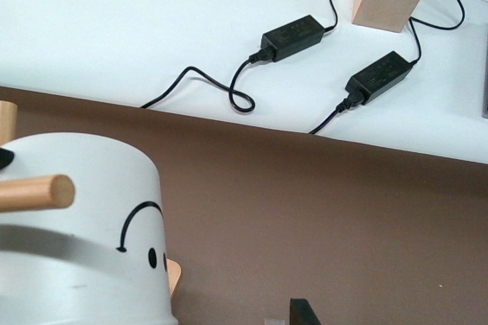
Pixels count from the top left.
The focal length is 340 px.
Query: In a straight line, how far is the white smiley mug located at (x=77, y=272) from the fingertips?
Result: 65 mm.
